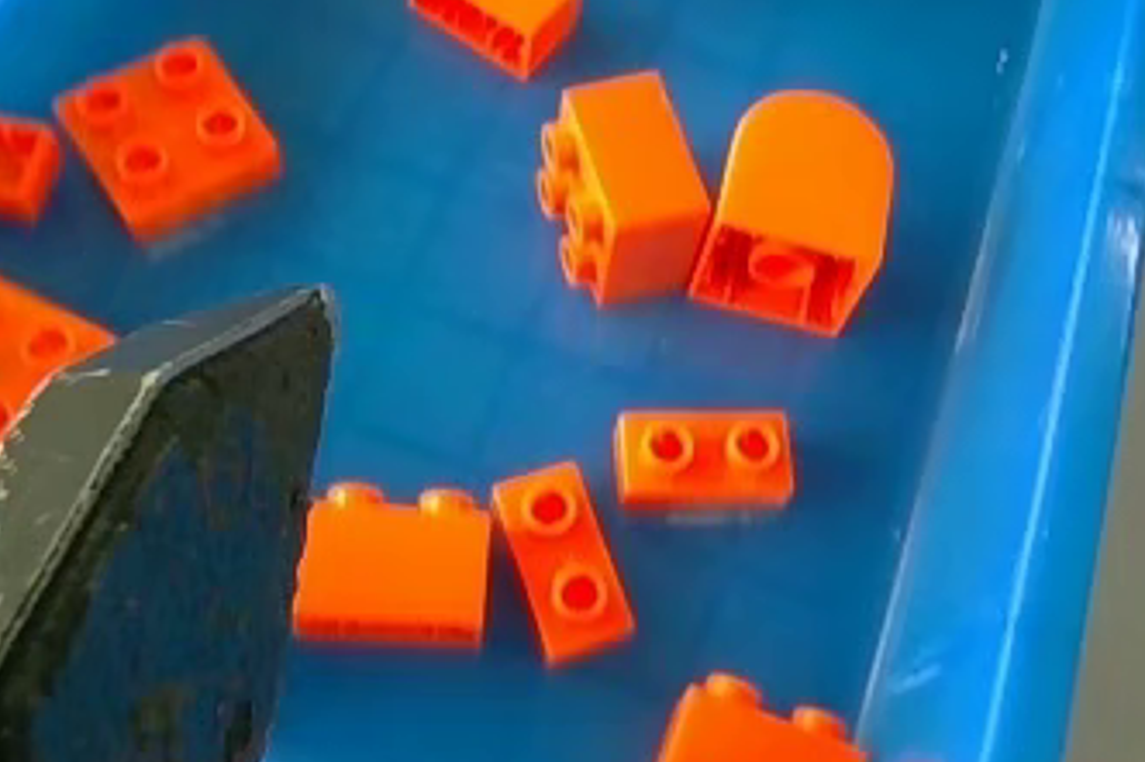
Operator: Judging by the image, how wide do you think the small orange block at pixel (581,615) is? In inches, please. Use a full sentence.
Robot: The breadth of the small orange block at pixel (581,615) is about 0.6 inches.
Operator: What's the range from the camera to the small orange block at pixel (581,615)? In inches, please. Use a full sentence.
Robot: Along the camera's viewing axis, the small orange block at pixel (581,615) is 8.3 inches out.
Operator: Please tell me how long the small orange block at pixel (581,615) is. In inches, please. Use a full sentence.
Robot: From one end to the other, the small orange block at pixel (581,615) is roughly 1.1 inches.
